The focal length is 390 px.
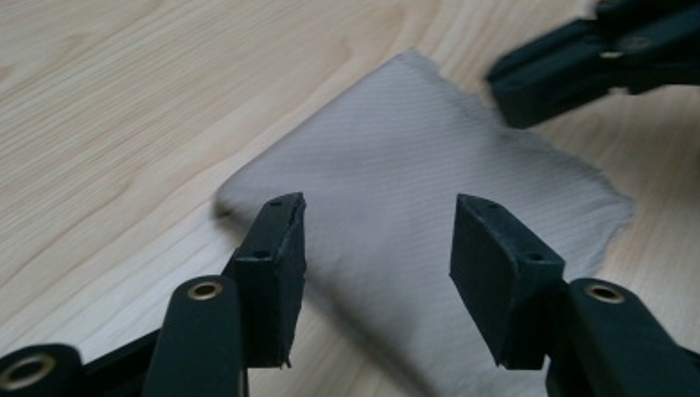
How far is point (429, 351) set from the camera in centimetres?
13.1

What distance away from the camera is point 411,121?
0.19m

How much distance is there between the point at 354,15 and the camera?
22.9 cm

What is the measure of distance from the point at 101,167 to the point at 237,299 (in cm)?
12.4

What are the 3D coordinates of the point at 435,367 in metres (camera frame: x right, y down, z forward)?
(0.028, 0.056, 0.128)

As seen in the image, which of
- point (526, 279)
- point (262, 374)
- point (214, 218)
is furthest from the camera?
point (214, 218)

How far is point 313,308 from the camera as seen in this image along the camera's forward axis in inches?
5.31

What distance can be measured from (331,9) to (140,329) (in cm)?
19.5

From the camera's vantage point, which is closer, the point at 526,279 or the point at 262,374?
the point at 526,279

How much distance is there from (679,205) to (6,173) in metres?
0.28

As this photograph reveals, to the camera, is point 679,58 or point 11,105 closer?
point 679,58

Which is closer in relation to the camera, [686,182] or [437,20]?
[686,182]

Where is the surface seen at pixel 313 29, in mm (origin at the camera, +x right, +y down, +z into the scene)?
(-21, -94, 217)

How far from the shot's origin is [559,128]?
19.6cm

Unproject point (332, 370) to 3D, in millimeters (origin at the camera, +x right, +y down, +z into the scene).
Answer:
(-6, 56, 125)

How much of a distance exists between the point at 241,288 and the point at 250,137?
112mm

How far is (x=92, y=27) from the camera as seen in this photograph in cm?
20.0

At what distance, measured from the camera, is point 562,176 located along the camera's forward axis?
179mm

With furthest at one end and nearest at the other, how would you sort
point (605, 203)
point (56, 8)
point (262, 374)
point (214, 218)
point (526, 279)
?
point (56, 8), point (605, 203), point (214, 218), point (262, 374), point (526, 279)

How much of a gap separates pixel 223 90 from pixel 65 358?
0.15 metres

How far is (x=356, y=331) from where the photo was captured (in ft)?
0.43

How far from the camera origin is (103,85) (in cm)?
18.0

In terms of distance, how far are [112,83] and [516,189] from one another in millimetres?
192
